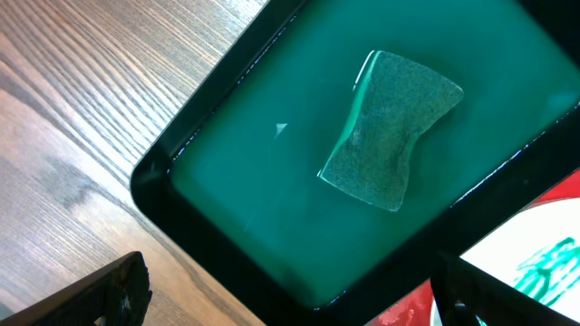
is the spot at pixel 299,280 closer than 12 cm to the camera Answer: No
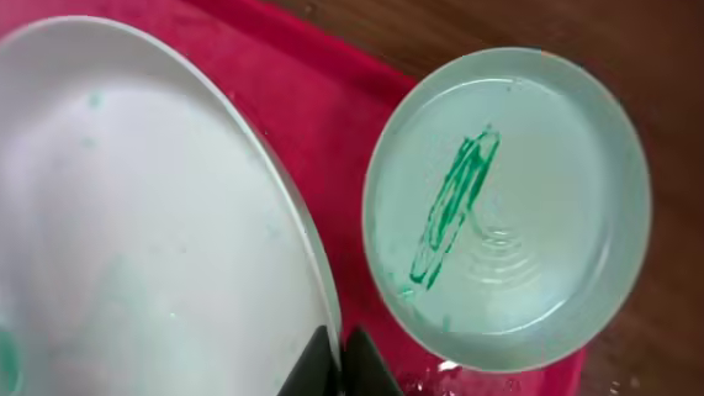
is the spot at pixel 624,98 closer than 20 cm to the camera Answer: No
